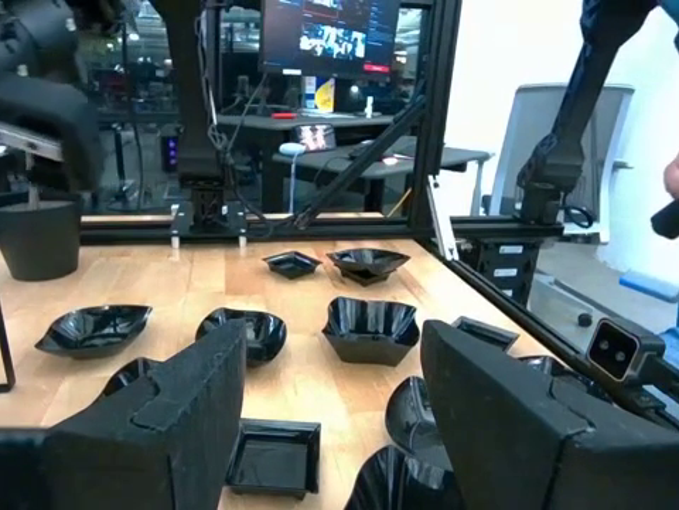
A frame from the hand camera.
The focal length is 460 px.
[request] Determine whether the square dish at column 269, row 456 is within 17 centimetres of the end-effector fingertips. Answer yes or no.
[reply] No
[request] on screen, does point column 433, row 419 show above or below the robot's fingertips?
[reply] Below
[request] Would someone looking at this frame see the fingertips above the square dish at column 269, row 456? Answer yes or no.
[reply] Yes
